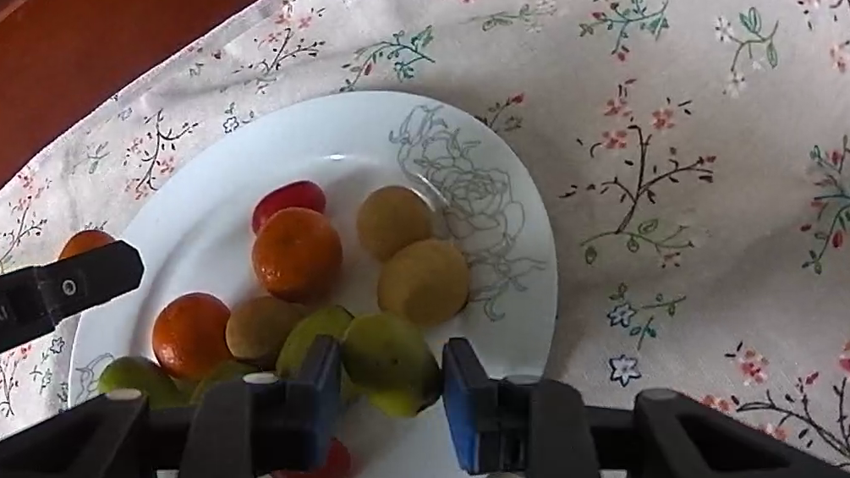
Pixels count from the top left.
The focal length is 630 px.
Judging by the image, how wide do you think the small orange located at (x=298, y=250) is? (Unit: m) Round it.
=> approximately 0.03 metres
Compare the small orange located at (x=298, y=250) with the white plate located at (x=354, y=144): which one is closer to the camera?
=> the small orange
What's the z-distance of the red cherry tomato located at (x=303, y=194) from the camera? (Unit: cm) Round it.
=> approximately 24 centimetres
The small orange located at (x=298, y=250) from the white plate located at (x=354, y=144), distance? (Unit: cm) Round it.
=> approximately 7 centimetres
